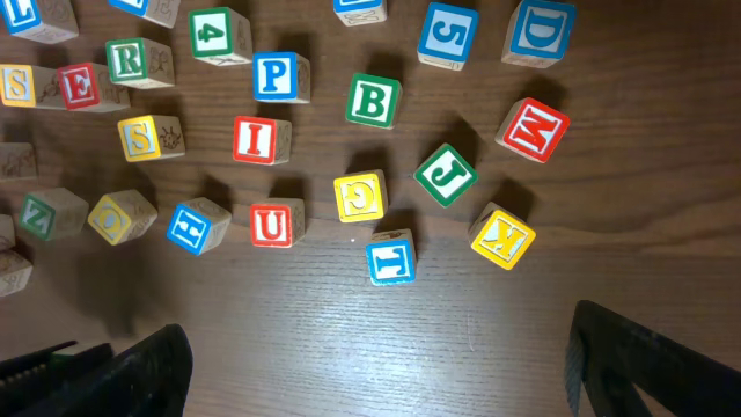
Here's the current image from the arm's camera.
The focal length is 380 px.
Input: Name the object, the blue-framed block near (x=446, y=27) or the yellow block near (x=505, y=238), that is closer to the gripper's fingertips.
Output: The yellow block.
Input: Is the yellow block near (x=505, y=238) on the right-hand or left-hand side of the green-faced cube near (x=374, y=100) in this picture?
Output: Right.
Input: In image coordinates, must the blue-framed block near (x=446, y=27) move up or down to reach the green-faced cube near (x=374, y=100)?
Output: Down.
